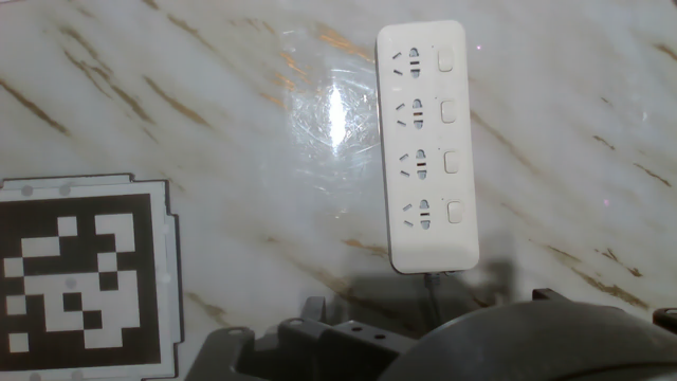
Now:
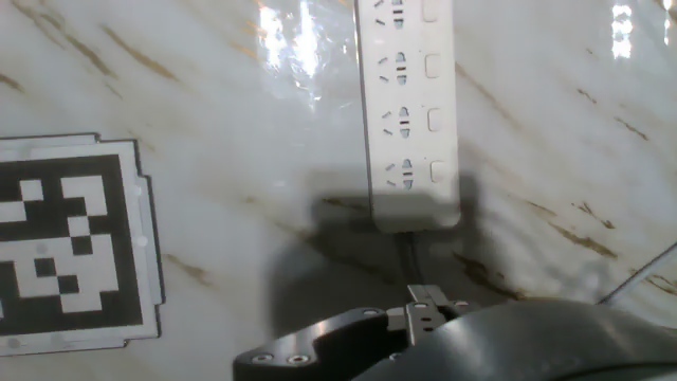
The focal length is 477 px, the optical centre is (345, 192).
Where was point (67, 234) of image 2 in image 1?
[95, 269]
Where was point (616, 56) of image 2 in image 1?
[632, 106]
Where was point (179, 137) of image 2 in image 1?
[207, 178]
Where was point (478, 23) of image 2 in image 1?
[492, 74]
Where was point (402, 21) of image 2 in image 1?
[419, 71]
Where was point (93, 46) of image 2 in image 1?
[135, 95]
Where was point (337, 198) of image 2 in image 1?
[357, 239]
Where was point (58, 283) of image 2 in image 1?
[83, 318]
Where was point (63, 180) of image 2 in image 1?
[97, 217]
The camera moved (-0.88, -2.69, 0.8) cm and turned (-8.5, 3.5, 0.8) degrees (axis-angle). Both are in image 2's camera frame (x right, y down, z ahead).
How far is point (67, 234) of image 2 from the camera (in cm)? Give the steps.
Same point in image 1: (95, 269)
Lens distortion: small
Corrected for the turn = (95, 269) rotated by (8.5, -3.5, -0.8) degrees = (61, 203)
Disparity in y = 203 - 234 = -31 px
Pixels from centre = 203 - 192 = 11 px
Depth = (focal length * move down - pixels from centre * move ahead) / disparity = (477 * (-2.69) - 11 * 0.8) / (-31) = (-1283.13 - 8.8) / (-31) = -1291.93 / (-31) = 41.7 cm
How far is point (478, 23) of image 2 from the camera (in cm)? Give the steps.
Same point in image 1: (492, 74)
Lens distortion: small
Corrected for the turn = (492, 74) rotated by (8.5, -3.5, -0.8) degrees = (465, -4)
Disparity in y = -4 - 23 = -27 px
Pixels from centre = -4 - 192 = -196 px
Depth = (focal length * move down - pixels from centre * move ahead) / disparity = (477 * (-2.69) - (-196) * 0.8) / (-27) = (-1283.13 - (-156.8)) / (-27) = -1126.33 / (-27) = 41.7 cm
